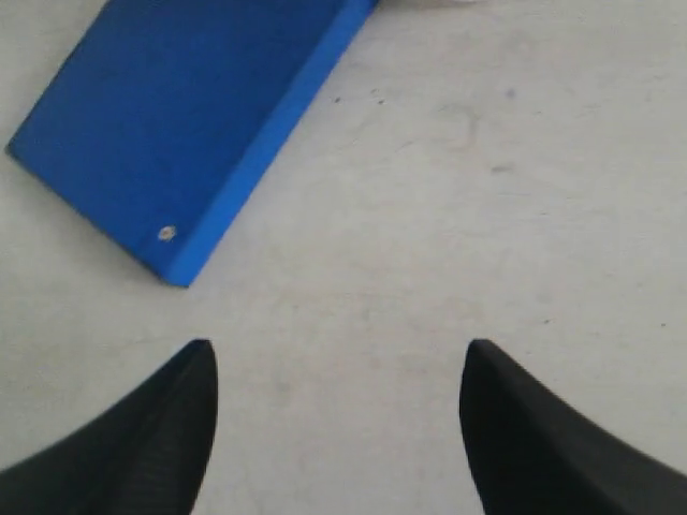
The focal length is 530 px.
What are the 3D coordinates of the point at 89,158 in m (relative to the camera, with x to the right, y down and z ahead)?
(-0.132, -0.041, 0.280)

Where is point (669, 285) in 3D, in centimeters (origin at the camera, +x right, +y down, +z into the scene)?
(11.9, 1.8, 19.5)

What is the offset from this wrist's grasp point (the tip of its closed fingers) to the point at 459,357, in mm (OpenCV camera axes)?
(48, 17, 91)

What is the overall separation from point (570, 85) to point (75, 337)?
0.265 metres

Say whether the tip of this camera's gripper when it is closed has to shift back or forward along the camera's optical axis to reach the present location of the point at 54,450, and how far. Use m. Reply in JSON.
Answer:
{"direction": "back", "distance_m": 0.047}

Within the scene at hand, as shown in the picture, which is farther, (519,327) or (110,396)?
(110,396)

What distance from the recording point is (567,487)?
0.071 meters

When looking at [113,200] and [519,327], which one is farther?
[113,200]

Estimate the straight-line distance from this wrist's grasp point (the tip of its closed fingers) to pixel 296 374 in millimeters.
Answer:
116

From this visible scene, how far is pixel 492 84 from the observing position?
0.787 feet

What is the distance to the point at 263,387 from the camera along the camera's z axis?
0.234 meters

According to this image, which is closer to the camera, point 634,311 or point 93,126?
point 634,311

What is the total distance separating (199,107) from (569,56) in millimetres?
173

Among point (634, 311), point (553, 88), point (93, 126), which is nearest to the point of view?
point (634, 311)

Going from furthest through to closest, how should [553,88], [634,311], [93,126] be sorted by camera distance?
[93,126]
[553,88]
[634,311]

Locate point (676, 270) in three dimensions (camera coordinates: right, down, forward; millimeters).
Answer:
(123, 13, 196)

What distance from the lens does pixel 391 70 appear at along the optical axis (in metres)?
0.259

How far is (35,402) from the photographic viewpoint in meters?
0.268

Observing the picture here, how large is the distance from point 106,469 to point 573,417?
69 mm

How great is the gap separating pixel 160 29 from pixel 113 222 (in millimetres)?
111

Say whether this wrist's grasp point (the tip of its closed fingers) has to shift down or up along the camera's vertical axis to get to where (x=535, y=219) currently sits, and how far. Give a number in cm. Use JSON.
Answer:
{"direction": "up", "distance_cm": 3.9}

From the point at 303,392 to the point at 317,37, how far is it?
16.3cm

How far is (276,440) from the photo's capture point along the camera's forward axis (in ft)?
0.740

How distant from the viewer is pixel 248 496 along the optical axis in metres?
0.223

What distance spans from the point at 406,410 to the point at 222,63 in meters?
0.186

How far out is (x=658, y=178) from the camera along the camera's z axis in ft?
0.677

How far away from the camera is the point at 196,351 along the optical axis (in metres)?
0.105
